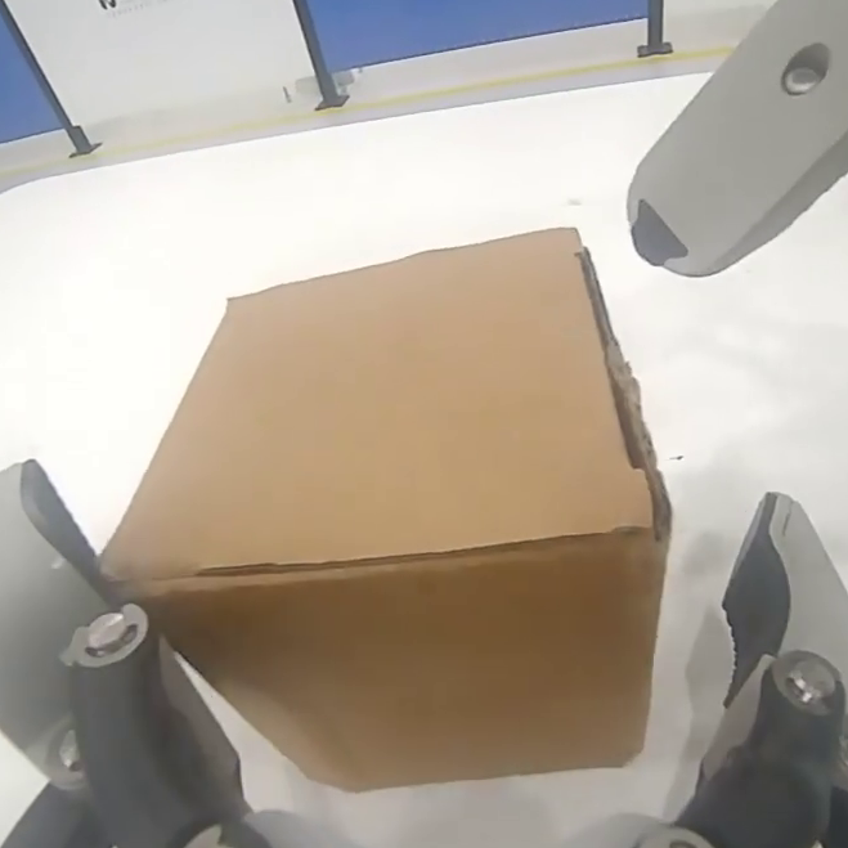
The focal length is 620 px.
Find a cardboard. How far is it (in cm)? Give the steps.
Pixel: (395, 520)
Edge pixels: (122, 582), (660, 483)
Size in the image = sqrt((660 - 122)^2 + (582 - 483)^2) = 547 px
Physical size: about 7.6 cm
Distance from the camera = focal length * physical size / size in the image = 620 * 7.6 / 547 = 8.6 cm
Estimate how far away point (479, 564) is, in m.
0.081
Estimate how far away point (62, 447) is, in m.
0.253
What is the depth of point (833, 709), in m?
0.075
